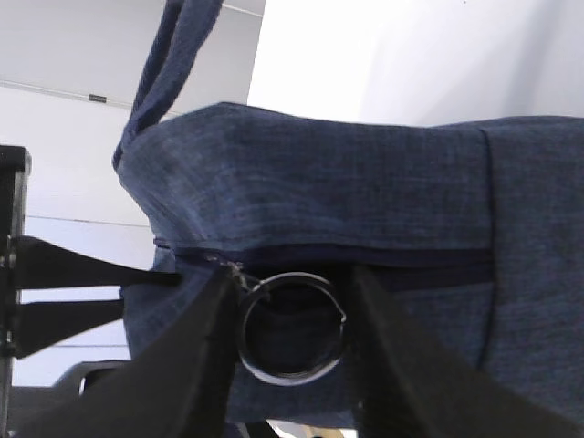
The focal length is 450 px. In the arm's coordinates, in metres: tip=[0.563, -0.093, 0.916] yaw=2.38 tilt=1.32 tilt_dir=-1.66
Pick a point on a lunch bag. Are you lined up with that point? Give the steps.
Lunch bag: at (365, 182)
Spot straight below the gripper: (307, 298)
Gap right in the picture: about 0.012 m
Gap up in the picture: about 0.032 m
Picture right, in the arm's axes = (cos(yaw), sin(yaw)) = (cos(2.38), sin(2.38)) = (-0.724, 0.690)
Picture up, in the arm's axes = (-sin(yaw), cos(yaw)) = (-0.690, -0.724)
Move = gap right * picture right + gap up * picture up = 0.012 * (-0.724, 0.690) + 0.032 * (-0.690, -0.724) = (-0.031, -0.015) m
Goal = tip + move = (0.563, -0.093) + (-0.031, -0.015) = (0.532, -0.108) m
Length of the move = sqrt((-0.031)^2 + (-0.015)^2) = 0.034 m
Lined up (within 0.02 m)? 0.034 >= 0.02, so no
